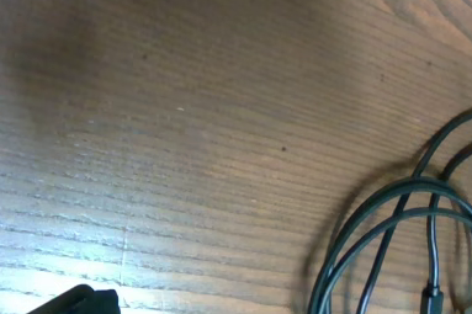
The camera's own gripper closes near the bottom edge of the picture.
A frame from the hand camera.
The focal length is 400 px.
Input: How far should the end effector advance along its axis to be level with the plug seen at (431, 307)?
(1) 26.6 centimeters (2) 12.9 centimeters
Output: 2
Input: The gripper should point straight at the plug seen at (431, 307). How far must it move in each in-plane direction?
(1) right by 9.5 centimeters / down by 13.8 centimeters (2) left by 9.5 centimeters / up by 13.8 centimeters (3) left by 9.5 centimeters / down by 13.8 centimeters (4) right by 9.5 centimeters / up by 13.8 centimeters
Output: 1
